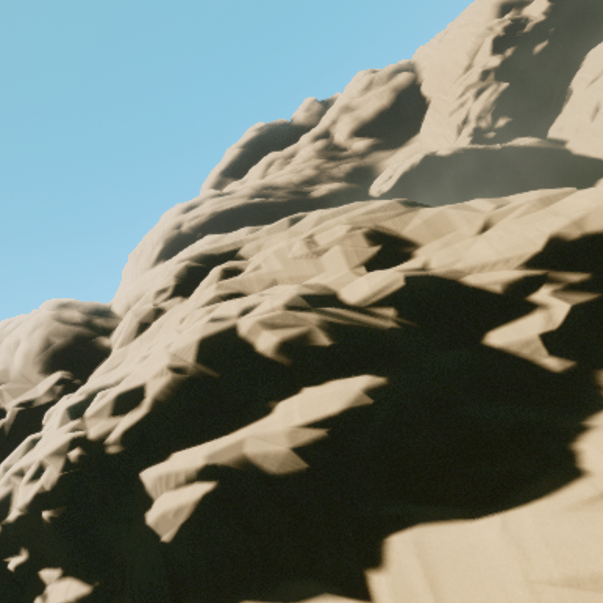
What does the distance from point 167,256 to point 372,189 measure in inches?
1099

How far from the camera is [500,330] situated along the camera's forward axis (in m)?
11.1

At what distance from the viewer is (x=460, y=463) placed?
9102mm

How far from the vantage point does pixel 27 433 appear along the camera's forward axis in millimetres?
17600

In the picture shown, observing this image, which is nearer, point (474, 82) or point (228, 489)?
point (228, 489)

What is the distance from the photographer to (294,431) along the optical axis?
9.56 metres

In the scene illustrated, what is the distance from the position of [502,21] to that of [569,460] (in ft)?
252

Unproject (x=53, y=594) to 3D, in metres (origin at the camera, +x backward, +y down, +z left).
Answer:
(-10.96, 6.74, 5.71)

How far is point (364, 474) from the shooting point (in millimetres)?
9393

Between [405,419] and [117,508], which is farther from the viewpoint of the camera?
[117,508]

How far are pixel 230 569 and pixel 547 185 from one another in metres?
58.6

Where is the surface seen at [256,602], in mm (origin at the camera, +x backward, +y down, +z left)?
(-8763, 5319, 820)

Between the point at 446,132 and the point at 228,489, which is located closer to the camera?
the point at 228,489

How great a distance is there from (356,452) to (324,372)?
198cm

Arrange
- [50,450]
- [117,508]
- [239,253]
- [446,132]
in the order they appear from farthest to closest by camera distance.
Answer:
[446,132] → [239,253] → [50,450] → [117,508]

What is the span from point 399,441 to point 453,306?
3828mm

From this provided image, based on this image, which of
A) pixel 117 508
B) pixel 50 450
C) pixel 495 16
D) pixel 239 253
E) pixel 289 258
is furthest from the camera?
pixel 495 16

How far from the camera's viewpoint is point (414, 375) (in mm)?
10221

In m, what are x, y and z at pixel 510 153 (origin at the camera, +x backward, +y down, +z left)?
(-60.77, -17.13, -23.89)

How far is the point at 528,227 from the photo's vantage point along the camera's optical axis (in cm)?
1277

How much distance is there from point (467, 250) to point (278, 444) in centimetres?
722

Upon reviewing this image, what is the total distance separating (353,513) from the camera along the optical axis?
891 centimetres

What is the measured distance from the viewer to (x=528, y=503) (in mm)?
7674
